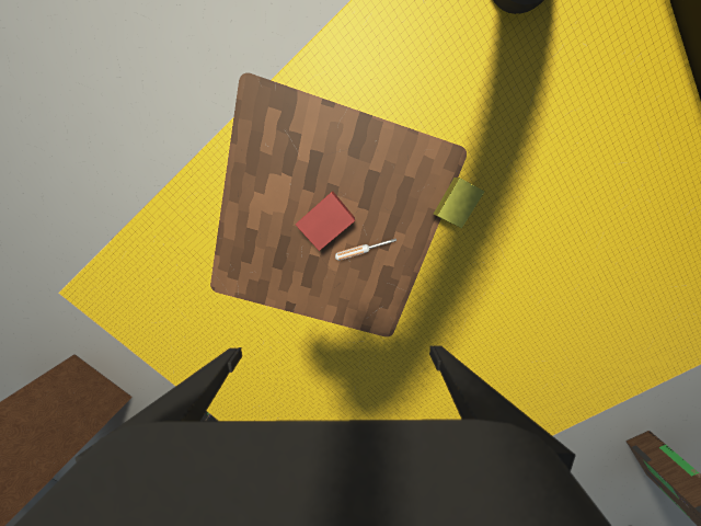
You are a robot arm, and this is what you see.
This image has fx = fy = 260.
1. Shift needed to aim at the block @ (458, 202), excluding any forward motion?
The move is 7 inches to the right and 3 inches up.
2. For point (262, 207), what's the left/right correction for the gripper?
That's 5 inches to the left.
3. Determine the displacement, expressed in the gripper frame, that brings the fingertips to the block @ (325, 220).
1 inch to the left, 2 inches up and 10 inches forward to get there.
4. How far is the screwdriver beyond where the jaws currently end, along the gripper axis?
It's 11 inches.
5. I'm trying to aim at point (214, 230) — tell me the sideways and up/down shift.
Adjust 8 inches to the left and 1 inch up.
6. Is point (535, 157) inside 10 inches of the manipulator's finger tips?
no
7. Along the direction of approach, how far does the block @ (458, 202) lie ahead of the tips?
10 inches or so.
